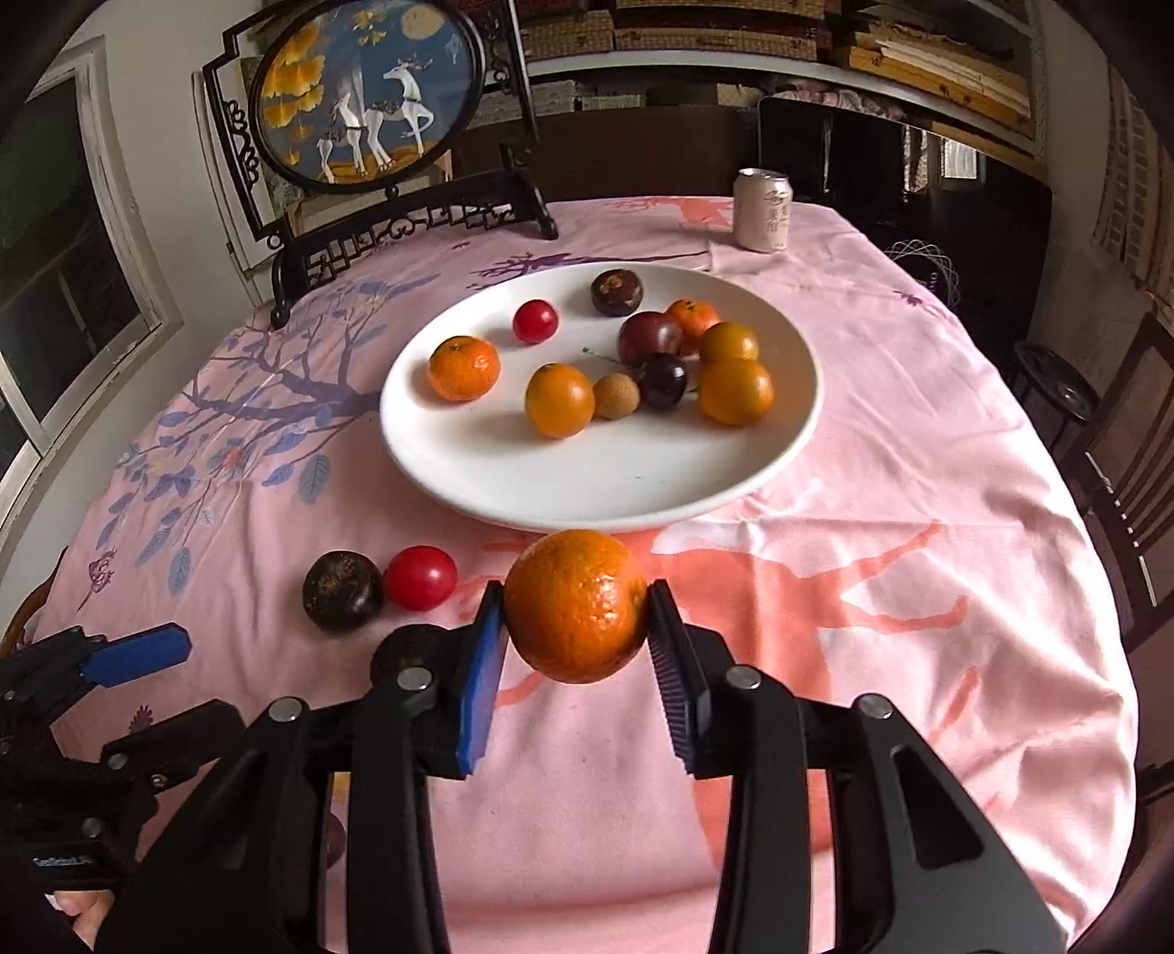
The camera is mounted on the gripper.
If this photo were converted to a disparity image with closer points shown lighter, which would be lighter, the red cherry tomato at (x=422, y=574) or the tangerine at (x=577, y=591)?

the tangerine

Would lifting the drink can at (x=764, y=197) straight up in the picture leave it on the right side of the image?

yes

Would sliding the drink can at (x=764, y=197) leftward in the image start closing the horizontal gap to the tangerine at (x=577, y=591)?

yes

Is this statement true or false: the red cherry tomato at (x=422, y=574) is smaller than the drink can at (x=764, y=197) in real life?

true

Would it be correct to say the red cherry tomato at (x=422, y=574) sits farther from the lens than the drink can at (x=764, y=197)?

no

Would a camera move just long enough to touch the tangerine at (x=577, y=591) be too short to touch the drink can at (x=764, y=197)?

yes

